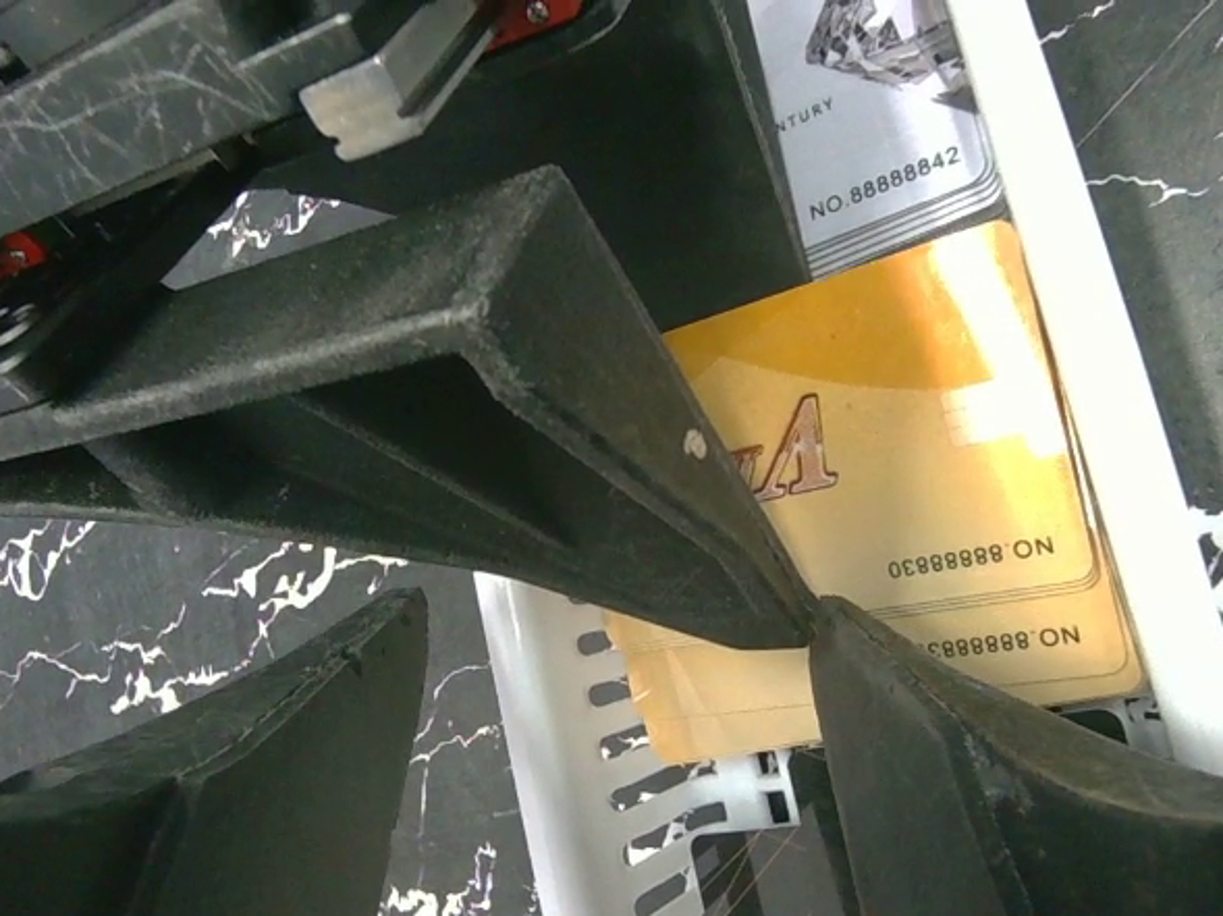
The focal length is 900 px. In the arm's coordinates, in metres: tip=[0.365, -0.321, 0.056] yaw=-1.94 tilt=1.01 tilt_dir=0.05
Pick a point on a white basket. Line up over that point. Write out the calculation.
White basket: pixel (611, 860)
Going straight down, the gripper lands at: (720, 597)
Gap right in the picture ~ -0.005 m
Gap up in the picture ~ -0.045 m
Picture right, in the arm's axes = (cos(yaw), sin(yaw)) = (cos(-1.94), sin(-1.94)) = (-0.361, -0.933)
Picture up, in the arm's axes = (-sin(yaw), cos(yaw)) = (0.933, -0.361)
Move = gap right * picture right + gap up * picture up = -0.005 * (-0.361, -0.933) + (-0.045) * (0.933, -0.361) = (-0.040, 0.021) m
Goal = tip + move = (0.365, -0.321) + (-0.040, 0.021) = (0.325, -0.300) m
Length of the move = sqrt((-0.040)**2 + 0.021**2) = 0.045 m
Lined up before moving (within 0.02 m)? 0.045 >= 0.02, so no
